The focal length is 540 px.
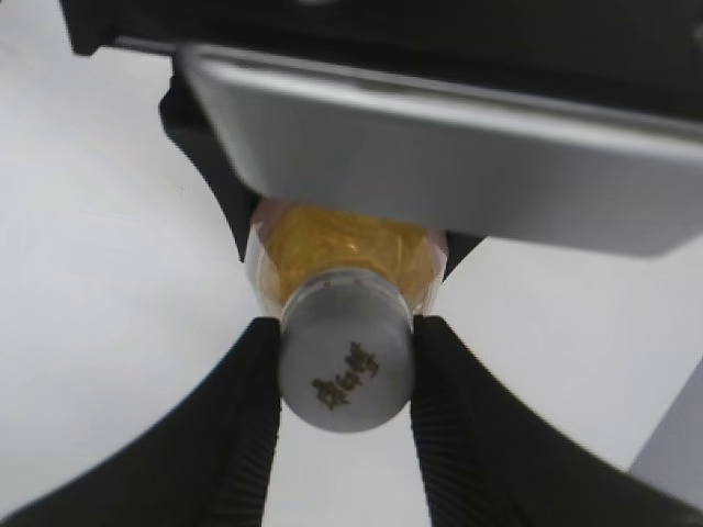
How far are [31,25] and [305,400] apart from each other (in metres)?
0.266

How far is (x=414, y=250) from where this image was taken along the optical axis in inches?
5.20

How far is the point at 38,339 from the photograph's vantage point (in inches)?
11.21

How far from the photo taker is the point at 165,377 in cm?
30.8

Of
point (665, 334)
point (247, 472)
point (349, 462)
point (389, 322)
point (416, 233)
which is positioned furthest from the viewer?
point (665, 334)

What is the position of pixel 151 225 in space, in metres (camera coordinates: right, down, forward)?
(-0.112, -0.010, 0.298)

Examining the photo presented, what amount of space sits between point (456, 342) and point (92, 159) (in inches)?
9.78

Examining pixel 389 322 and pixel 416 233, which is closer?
pixel 389 322

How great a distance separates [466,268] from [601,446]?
0.191 m

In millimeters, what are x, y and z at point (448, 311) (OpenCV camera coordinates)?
(64, 46, 365)

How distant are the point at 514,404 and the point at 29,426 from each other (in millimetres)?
292

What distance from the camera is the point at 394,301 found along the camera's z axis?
11.0 centimetres

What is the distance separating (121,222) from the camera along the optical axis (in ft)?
0.961

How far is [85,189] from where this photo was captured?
0.286 metres

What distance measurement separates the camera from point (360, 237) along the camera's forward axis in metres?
0.126

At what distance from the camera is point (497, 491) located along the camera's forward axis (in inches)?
2.43

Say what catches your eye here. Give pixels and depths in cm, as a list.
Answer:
- cap (346, 359): 10.2 cm

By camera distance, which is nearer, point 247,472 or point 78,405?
point 247,472
